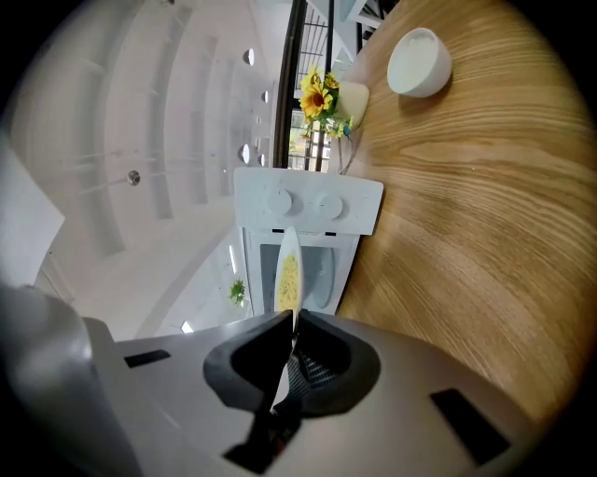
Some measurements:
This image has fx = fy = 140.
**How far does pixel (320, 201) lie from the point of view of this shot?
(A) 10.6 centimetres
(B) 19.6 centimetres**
B

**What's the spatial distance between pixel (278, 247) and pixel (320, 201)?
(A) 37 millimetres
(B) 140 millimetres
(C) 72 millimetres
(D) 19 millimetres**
B

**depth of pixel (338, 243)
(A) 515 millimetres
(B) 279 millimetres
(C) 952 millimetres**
B

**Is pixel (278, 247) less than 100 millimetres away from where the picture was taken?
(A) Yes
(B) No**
B

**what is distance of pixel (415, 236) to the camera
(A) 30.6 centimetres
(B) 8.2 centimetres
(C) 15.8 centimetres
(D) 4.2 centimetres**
C

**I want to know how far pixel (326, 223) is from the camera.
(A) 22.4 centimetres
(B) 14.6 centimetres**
A

